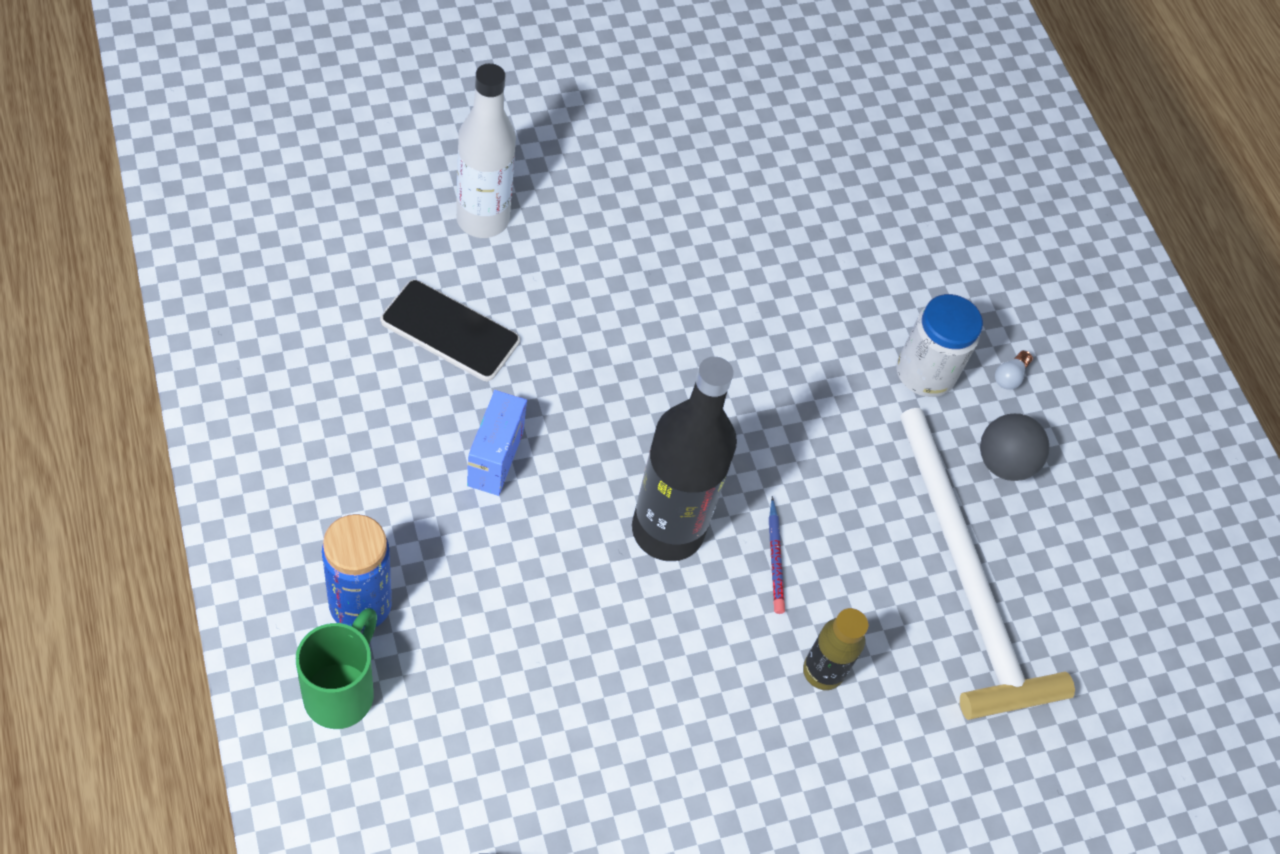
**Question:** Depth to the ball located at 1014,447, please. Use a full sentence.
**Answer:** Looking through the camera, the ball located at 1014,447 is about 1.61 m away.

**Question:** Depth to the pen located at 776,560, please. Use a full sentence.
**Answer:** Looking through the camera, the pen located at 776,560 is about 1.58 m away.

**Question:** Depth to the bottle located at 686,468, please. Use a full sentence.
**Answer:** Looking through the camera, the bottle located at 686,468 is about 1.41 m away.

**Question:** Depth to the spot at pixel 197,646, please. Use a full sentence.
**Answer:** Looking through the camera, the spot at pixel 197,646 is about 2.43 m away.

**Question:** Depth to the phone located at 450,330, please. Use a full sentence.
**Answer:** Looking through the camera, the phone located at 450,330 is about 1.67 m away.

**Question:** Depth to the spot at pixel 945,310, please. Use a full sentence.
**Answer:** Looking through the camera, the spot at pixel 945,310 is about 1.63 m away.

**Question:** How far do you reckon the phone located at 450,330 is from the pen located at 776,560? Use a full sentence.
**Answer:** The phone located at 450,330 and the pen located at 776,560 are 0.42 m apart.

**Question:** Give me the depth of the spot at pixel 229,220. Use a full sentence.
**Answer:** The spot at pixel 229,220 appears at a camera distance of 1.72 m.

